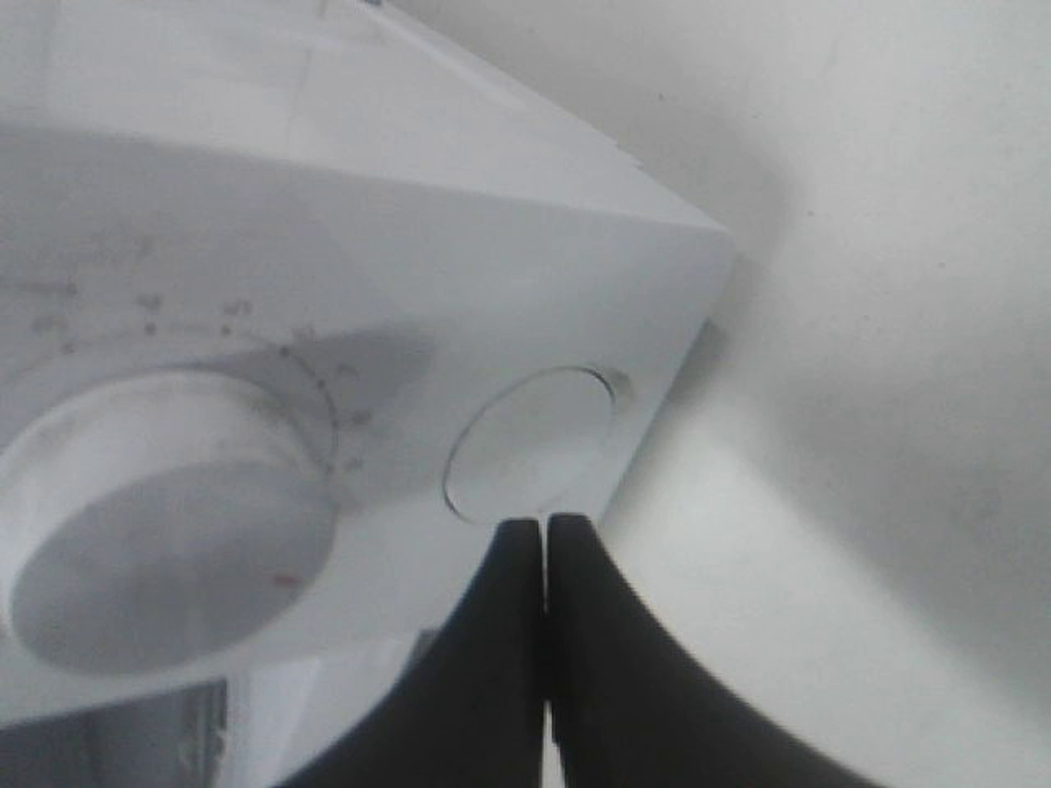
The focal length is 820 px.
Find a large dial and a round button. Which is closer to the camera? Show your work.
Large dial: at (165, 509), depth ~ 9.0 cm
Round button: at (529, 444), depth ~ 14.1 cm
Depths: 9.0 < 14.1
Closer: large dial
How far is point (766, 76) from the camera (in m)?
0.163
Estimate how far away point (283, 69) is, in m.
0.128
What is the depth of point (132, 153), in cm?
8.2
